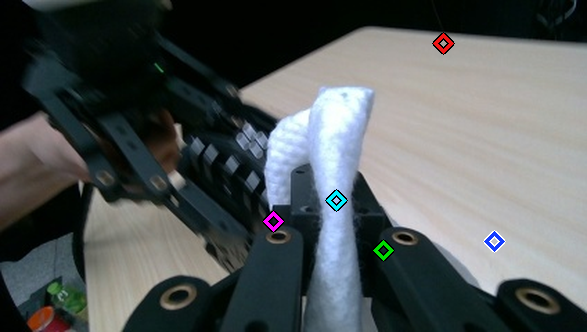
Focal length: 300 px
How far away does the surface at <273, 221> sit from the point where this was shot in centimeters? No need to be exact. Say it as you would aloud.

Nine centimetres.

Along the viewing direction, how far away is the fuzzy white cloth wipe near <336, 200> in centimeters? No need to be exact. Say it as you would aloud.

Eight centimetres.

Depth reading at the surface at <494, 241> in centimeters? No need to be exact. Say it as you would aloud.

Twenty-one centimetres.

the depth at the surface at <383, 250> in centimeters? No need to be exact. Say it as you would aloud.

Seven centimetres.

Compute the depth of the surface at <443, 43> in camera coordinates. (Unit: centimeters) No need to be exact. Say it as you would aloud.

Forty-eight centimetres.

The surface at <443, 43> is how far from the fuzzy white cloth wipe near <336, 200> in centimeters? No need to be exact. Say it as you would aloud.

Fifty centimetres.

